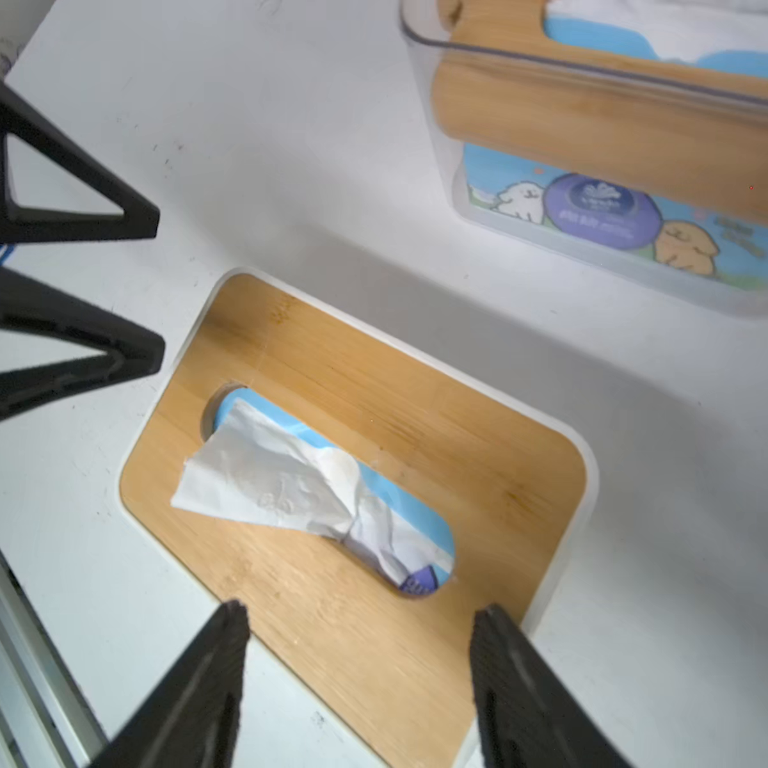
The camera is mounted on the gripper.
- The white tissue paper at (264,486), left of the hand or right of it?
- Left
- Operator check: the bamboo lid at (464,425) left or right of TCP?
- Right
- From the fingertips, how far forward (along the gripper axis) is the bamboo lid?
- Around 3 inches
- Would moving the gripper 1.4 inches in its pointing direction leave it still before the white tissue paper?
- Yes
